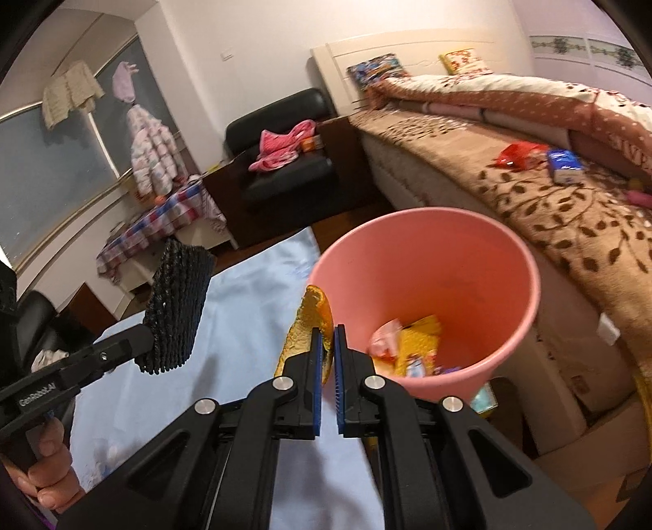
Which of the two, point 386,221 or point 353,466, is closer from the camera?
point 353,466

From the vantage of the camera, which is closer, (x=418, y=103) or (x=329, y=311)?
(x=329, y=311)

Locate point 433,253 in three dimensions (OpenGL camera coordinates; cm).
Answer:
(14.2, 1.6, -31.2)

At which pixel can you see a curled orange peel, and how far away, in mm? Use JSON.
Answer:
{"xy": [306, 326], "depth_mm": 120}

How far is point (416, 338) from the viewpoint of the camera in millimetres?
321

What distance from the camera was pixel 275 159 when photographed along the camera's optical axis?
1.441 metres

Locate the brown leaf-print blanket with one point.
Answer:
(571, 227)

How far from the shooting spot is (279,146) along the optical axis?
150.1 cm

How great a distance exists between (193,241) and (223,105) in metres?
1.124

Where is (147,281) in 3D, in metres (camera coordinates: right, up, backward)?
(-1.534, -0.138, -1.767)

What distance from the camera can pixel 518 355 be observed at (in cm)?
35.8

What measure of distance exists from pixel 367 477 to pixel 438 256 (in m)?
0.271

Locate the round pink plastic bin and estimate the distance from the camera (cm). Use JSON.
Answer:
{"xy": [428, 293], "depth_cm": 34.7}

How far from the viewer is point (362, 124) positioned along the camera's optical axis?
1169mm

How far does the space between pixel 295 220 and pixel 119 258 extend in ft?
4.949

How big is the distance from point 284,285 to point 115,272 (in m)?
2.198

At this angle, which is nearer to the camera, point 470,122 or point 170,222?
point 470,122

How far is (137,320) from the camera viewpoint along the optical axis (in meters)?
0.383

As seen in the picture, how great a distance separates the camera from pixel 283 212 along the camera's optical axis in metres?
1.448

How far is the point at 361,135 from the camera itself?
1206mm
